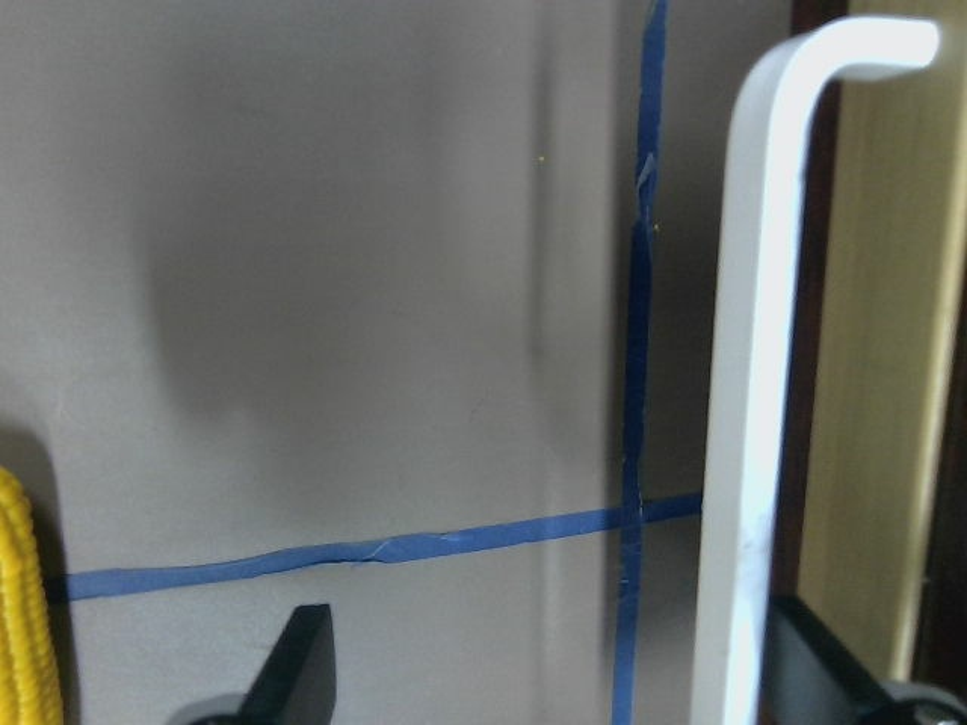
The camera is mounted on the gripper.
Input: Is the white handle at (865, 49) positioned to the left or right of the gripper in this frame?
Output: right
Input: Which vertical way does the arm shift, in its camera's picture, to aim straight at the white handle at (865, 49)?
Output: up
